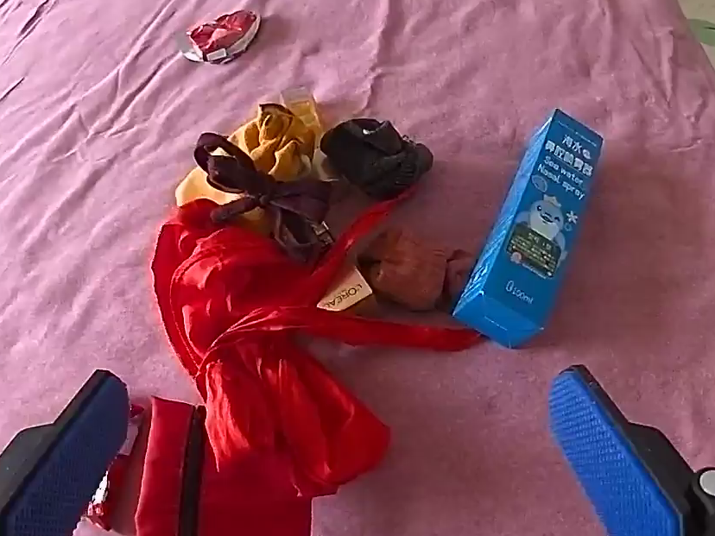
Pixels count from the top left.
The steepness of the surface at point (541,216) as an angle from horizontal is 19°.
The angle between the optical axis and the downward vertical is 31°.
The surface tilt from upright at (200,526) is 69°.
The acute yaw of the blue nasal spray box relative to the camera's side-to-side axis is 60°.
